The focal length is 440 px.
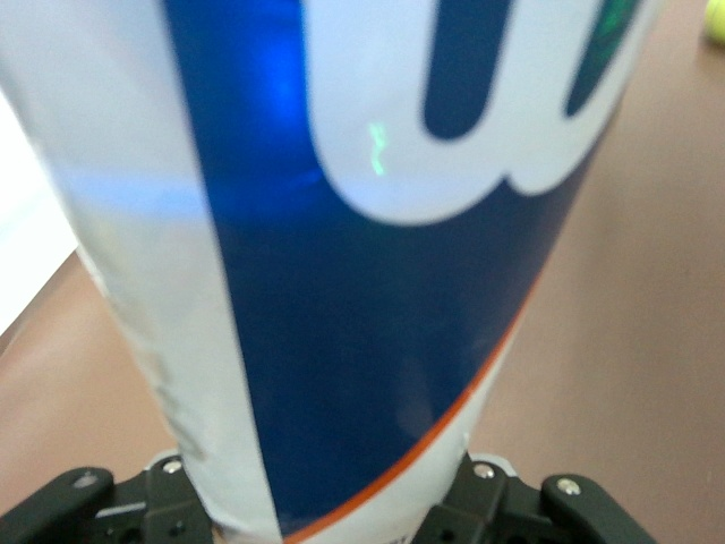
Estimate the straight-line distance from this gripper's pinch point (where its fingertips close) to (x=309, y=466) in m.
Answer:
0.11

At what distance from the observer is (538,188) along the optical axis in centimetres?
6.9

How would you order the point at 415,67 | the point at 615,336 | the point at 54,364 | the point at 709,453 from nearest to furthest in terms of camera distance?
1. the point at 415,67
2. the point at 709,453
3. the point at 615,336
4. the point at 54,364

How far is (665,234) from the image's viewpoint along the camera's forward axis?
0.36 m

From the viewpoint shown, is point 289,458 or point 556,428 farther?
point 556,428

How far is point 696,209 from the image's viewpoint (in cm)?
37.3

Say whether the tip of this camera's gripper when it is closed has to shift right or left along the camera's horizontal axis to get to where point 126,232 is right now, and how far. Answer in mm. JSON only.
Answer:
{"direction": "left", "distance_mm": 17}

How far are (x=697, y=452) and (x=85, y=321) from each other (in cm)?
48.7

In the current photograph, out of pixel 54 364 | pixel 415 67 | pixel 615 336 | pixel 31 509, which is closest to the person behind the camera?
pixel 415 67

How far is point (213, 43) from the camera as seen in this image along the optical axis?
4.5 centimetres

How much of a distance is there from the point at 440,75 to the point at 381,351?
0.122 feet

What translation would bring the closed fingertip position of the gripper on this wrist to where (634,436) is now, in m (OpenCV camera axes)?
(0.187, 0.043, 0.122)

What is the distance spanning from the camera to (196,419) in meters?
0.06

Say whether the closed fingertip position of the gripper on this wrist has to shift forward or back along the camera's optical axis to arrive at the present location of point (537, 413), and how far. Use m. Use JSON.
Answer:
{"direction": "forward", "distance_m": 0.139}

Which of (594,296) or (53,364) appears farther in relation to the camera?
(53,364)

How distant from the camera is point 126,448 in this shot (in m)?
0.33

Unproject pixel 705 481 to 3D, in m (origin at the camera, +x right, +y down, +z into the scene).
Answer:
(0.208, 0.125, 0.267)

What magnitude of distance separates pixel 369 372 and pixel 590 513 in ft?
0.23

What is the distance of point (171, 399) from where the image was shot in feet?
0.20

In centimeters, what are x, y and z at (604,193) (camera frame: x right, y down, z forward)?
(21.6, -7.6, 39.6)

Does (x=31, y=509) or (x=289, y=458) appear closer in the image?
(x=289, y=458)

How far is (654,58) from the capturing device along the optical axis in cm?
48.6

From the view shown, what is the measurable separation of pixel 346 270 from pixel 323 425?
22 mm

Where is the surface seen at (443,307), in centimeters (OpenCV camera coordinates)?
(1.2, 0.5, 6.6)

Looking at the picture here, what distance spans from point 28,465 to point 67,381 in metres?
0.07

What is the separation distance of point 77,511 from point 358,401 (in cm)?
8.0

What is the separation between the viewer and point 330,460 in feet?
0.21
